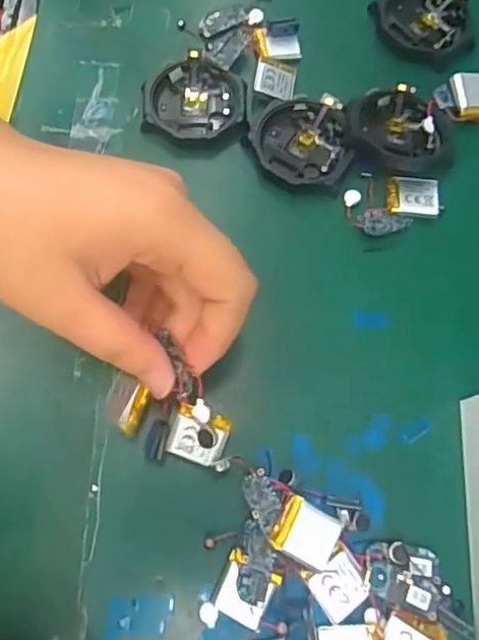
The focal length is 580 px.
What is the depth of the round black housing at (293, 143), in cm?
29.0
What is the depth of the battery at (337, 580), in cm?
22.3
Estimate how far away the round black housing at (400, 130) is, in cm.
28.8
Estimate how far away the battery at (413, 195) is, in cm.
27.9
